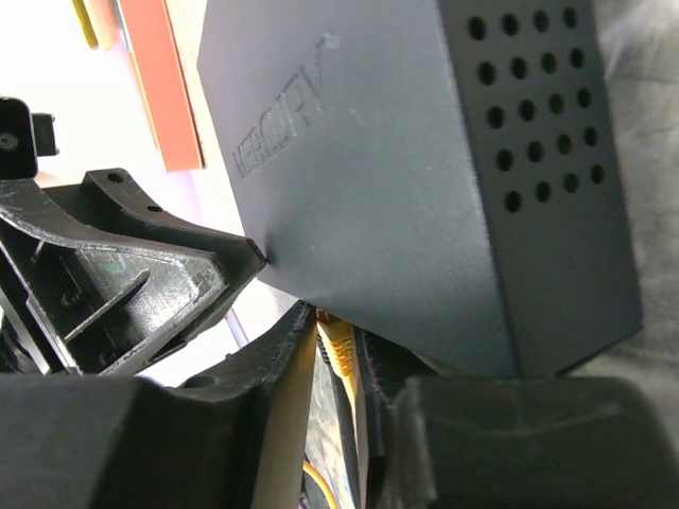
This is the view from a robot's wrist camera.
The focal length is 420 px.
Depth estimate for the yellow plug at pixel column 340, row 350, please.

around 5 inches

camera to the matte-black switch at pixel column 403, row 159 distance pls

around 2 inches

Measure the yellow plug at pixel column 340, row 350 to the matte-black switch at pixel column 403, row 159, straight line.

around 4 inches

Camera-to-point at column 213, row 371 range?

around 3 inches

